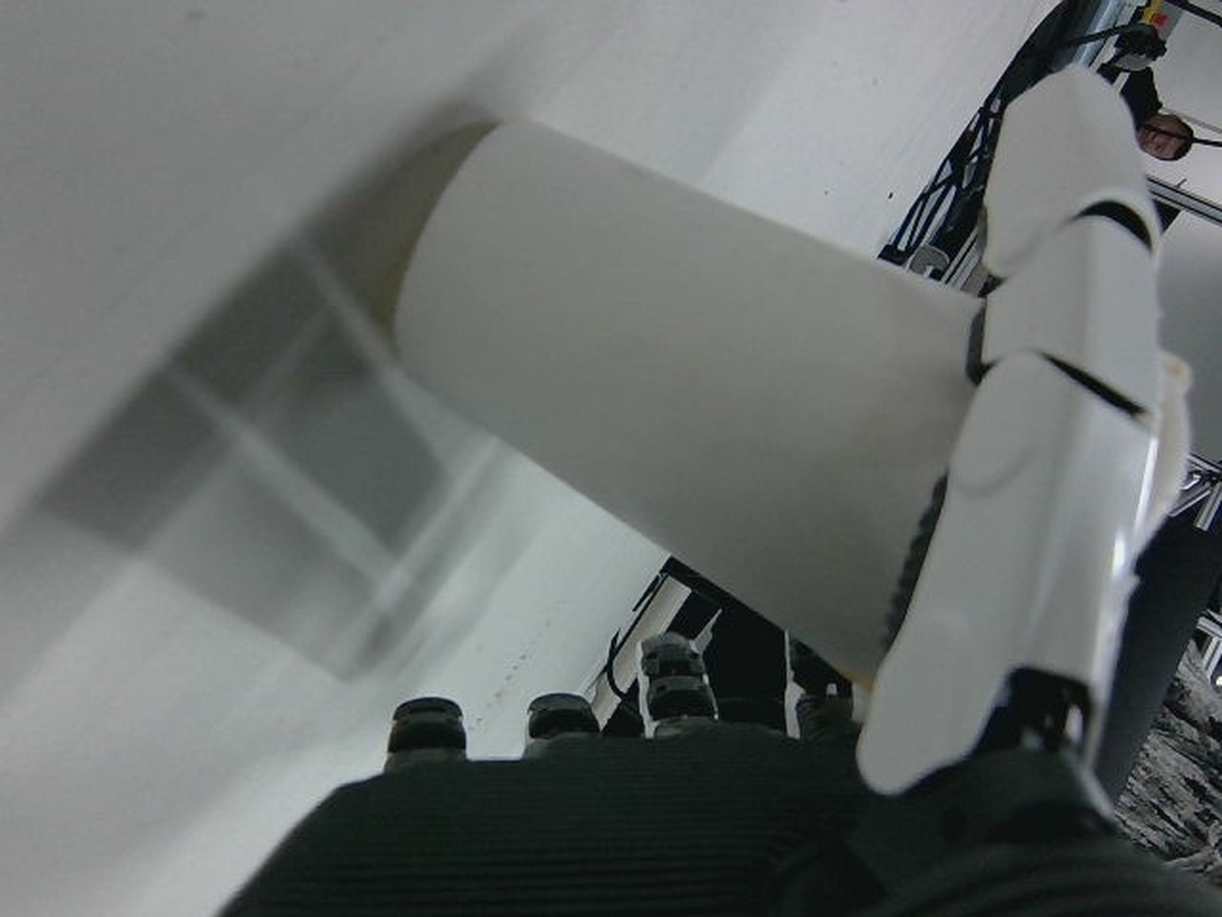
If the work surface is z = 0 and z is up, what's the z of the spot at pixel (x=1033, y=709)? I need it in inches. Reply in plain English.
Its height is 4.7 inches.
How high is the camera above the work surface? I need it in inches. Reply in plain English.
The camera is at 4.0 inches.
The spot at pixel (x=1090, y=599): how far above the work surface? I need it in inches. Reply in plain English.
It's 4.7 inches up.
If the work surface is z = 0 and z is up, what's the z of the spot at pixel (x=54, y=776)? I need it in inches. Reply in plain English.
It's 0.0 inches up.
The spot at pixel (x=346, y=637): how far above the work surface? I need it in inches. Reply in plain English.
Its height is 0.0 inches.
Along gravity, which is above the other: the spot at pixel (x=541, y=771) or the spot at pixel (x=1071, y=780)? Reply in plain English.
The spot at pixel (x=1071, y=780) is higher.
